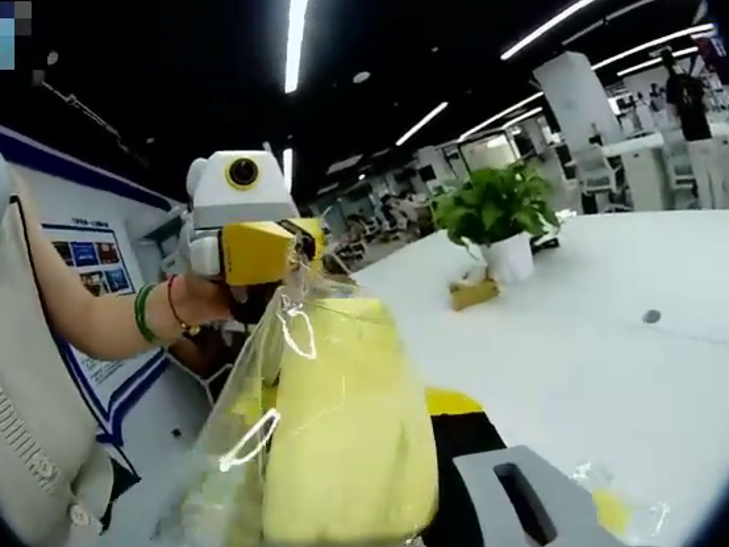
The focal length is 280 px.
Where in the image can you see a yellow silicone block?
(344, 443)

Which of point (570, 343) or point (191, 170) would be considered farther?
point (570, 343)

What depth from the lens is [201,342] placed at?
5.265 ft

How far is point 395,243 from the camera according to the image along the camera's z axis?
5.534 meters

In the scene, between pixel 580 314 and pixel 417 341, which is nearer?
pixel 580 314

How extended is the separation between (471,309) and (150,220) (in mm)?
3147

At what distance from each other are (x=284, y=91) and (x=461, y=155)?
12.729ft

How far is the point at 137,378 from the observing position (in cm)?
134.5

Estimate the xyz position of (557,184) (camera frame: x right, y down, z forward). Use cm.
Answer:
(339.4, -152.2, 383.5)

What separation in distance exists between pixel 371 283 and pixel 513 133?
5.024m

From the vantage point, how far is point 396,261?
1.678 metres

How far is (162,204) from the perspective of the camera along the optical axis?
275.9 centimetres

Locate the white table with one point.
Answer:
(666, 378)

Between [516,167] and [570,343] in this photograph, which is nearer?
[570,343]

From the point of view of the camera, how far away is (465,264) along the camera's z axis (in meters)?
1.033

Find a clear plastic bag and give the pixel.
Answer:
[245, 450]

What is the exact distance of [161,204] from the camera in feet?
8.920

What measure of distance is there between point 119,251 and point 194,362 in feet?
3.688

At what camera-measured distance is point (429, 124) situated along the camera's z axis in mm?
4965

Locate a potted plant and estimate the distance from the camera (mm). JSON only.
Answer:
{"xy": [498, 213], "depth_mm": 604}

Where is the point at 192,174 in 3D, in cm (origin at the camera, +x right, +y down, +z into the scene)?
(-14.1, -8.2, 18.8)
